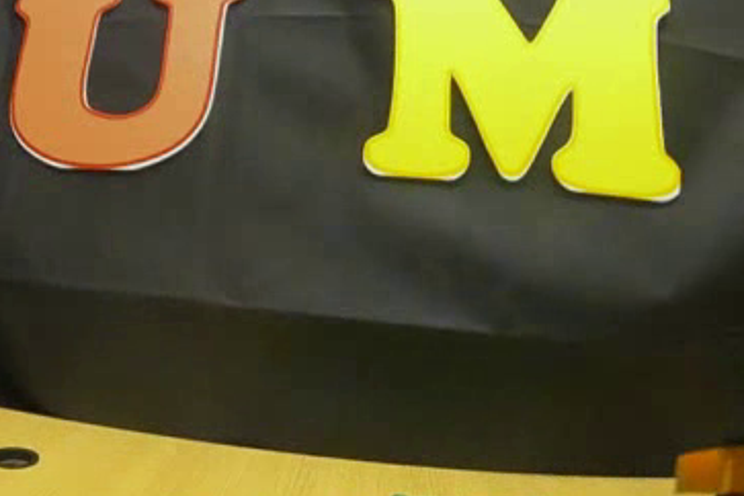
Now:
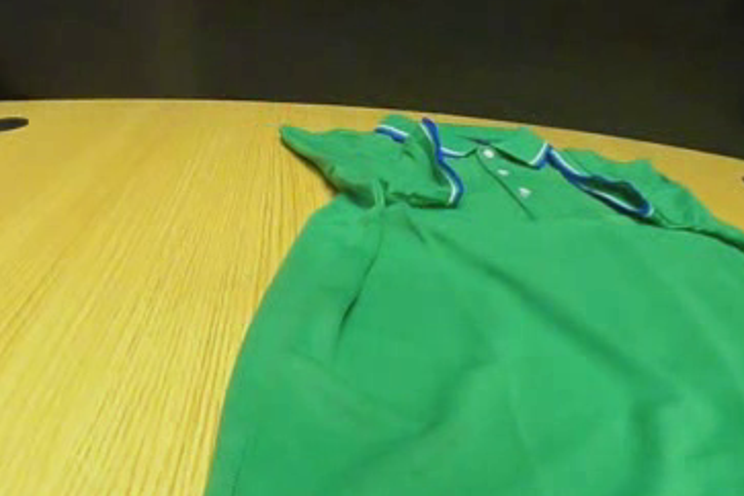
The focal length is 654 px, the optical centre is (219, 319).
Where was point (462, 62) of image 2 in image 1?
[485, 414]
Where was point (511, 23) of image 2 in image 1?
[540, 372]
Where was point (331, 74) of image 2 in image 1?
[349, 424]
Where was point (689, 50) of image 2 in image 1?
[725, 375]
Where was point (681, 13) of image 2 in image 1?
[720, 337]
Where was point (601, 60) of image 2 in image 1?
[631, 402]
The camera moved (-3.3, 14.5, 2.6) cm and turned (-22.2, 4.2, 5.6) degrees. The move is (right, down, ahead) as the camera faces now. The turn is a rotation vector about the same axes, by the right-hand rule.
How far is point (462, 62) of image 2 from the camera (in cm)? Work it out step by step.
Same point in image 1: (485, 414)
Lens distortion: too large to triangulate
Estimated depth ≈ 60.8 cm
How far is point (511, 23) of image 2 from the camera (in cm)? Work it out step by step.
Same point in image 1: (540, 372)
Lens distortion: too large to triangulate
Estimated depth ≈ 56.8 cm
